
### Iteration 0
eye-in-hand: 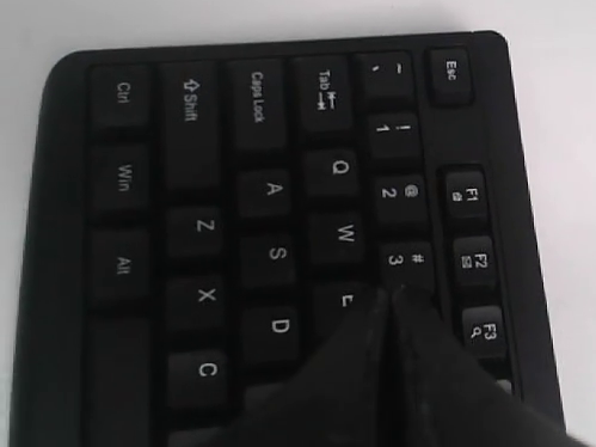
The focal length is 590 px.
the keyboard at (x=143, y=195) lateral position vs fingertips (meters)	0.066 left
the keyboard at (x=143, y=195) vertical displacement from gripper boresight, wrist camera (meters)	0.017 up

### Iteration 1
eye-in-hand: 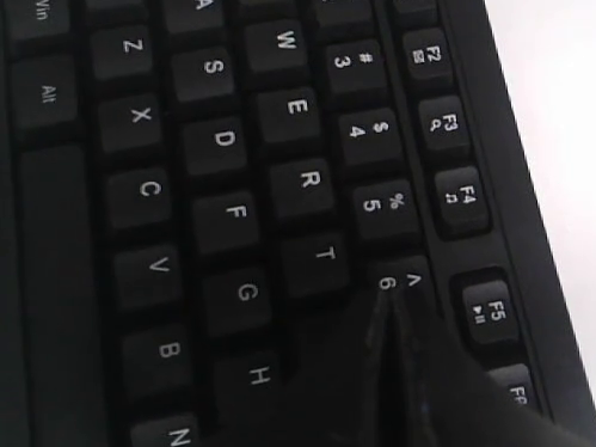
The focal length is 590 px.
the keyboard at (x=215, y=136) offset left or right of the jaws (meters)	0.042 left
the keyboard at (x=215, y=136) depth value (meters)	0.145
